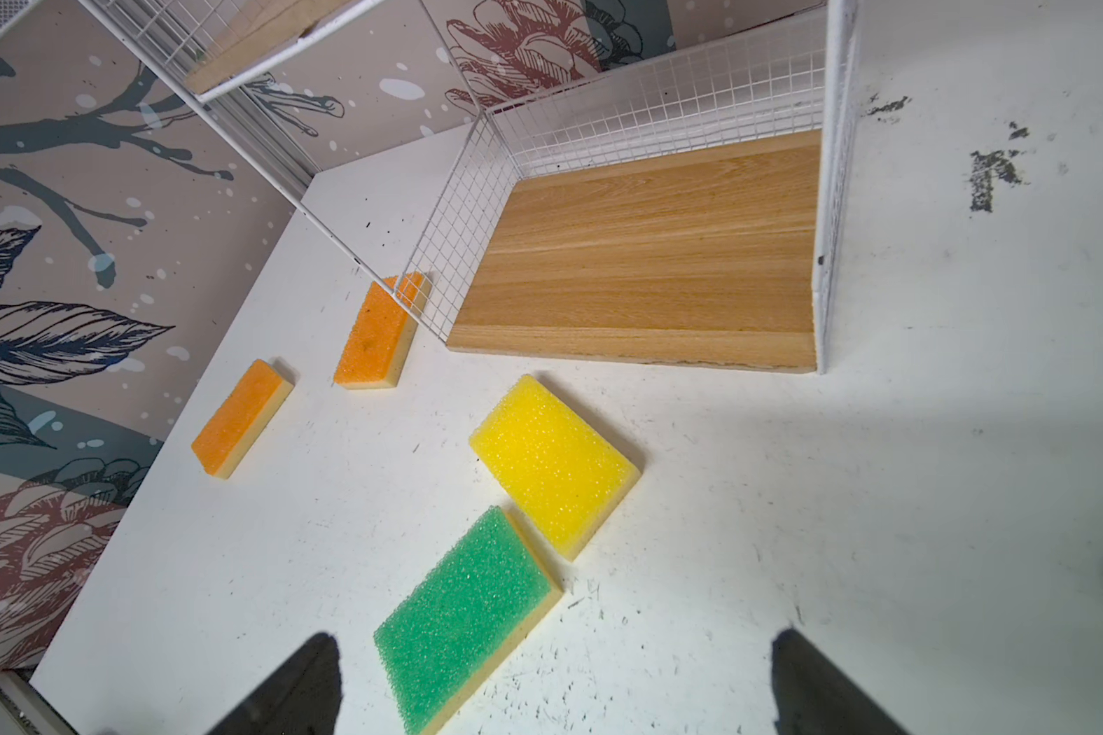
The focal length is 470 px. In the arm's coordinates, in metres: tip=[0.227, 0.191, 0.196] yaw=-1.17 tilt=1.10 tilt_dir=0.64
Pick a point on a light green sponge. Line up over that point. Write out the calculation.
Light green sponge: at (468, 620)
Where the gripper would land: (708, 685)
Gap right in the picture ≈ -0.134 m
Gap up in the picture ≈ 0.034 m
Picture right, in the arm's axes = (cos(yaw), sin(yaw)) = (cos(-1.17), sin(-1.17)) = (0.390, -0.921)
Picture up, in the arm's axes = (-sin(yaw), cos(yaw)) = (0.921, 0.390)
Move = gap right * picture right + gap up * picture up = -0.134 * (0.390, -0.921) + 0.034 * (0.921, 0.390) = (-0.021, 0.137) m
Target = tip + move = (0.227, 0.191) + (-0.021, 0.137) = (0.206, 0.328) m
Distance to move = sqrt((-0.021)^2 + 0.137^2) = 0.139 m
Lined up to begin with (within 0.02 m)? 0.139 >= 0.02, so no
